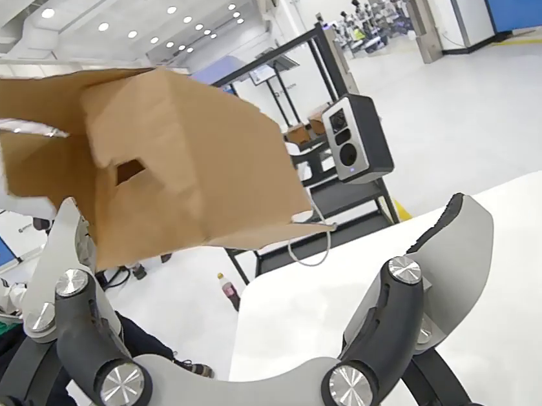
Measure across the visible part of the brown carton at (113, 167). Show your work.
Real size ~ 15.5 cm
Edges: (6, 176), (286, 154)
Apparent size = sqrt((286 - 6)**2 + (176 - 154)**2) = 281 px
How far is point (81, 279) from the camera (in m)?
0.082
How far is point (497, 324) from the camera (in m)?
0.324
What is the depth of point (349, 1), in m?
5.232
